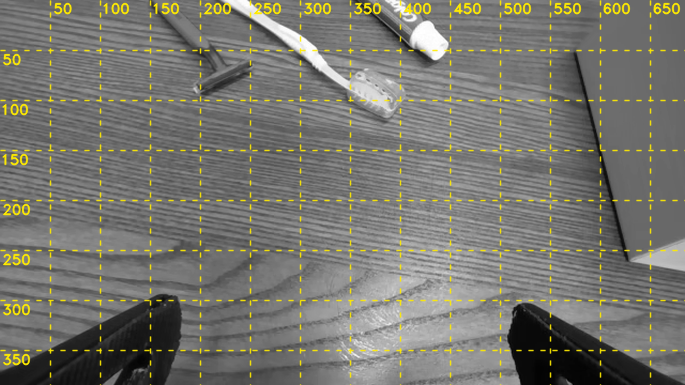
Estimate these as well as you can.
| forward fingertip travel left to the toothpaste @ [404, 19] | 8.7 inches. |
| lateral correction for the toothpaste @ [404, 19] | Right: 1.8 inches. |
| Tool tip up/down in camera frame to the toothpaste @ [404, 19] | Up. |
